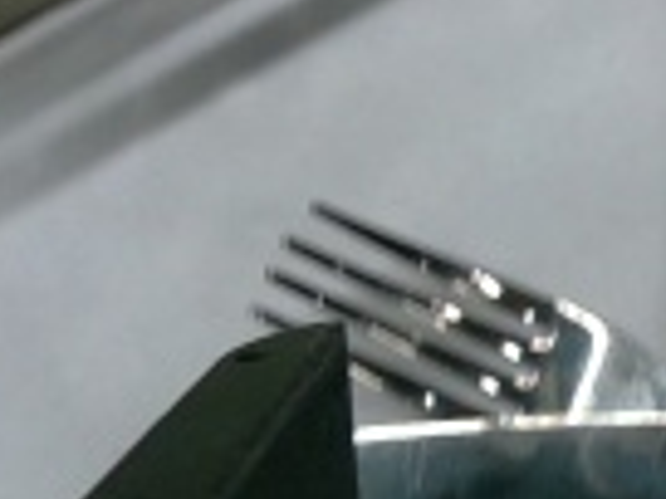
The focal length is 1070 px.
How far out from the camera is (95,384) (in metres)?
0.177

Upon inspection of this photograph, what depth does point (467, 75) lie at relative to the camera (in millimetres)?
175

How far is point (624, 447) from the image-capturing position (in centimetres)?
15.6

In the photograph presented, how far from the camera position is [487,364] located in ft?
0.538

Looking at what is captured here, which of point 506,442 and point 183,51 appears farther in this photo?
point 183,51

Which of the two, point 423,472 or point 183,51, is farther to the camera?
point 183,51

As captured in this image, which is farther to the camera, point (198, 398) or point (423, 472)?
point (423, 472)

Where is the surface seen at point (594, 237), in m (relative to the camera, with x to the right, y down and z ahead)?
(0.041, -0.002, 0.166)

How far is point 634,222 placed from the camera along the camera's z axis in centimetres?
16.5

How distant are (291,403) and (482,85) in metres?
0.101

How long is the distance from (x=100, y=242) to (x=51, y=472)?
0.036m

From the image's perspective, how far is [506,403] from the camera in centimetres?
16.2

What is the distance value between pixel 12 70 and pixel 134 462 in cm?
12.5

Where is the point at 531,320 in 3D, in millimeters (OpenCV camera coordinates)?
(31, 11, 164)

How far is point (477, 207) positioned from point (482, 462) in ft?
0.133

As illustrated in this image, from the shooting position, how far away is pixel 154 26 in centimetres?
18.6

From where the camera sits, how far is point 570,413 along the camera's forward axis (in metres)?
0.159

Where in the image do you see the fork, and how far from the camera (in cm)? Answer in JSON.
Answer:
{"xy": [467, 325], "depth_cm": 16.6}
